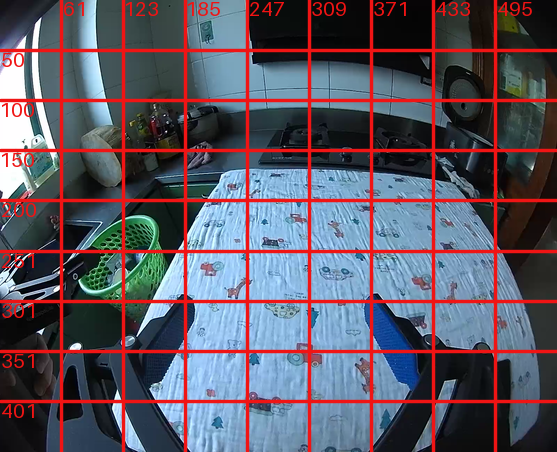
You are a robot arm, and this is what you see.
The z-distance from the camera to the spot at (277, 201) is 51.0 cm.
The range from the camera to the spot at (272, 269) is 36.3 cm.
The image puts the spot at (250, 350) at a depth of 26.3 cm.
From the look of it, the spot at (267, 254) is 39.0 cm from the camera.
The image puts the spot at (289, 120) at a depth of 99.7 cm.
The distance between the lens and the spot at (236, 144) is 90.8 cm.
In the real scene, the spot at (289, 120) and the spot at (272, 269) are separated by 91.7 cm, point to point.
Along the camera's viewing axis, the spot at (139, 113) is 75.7 cm out.
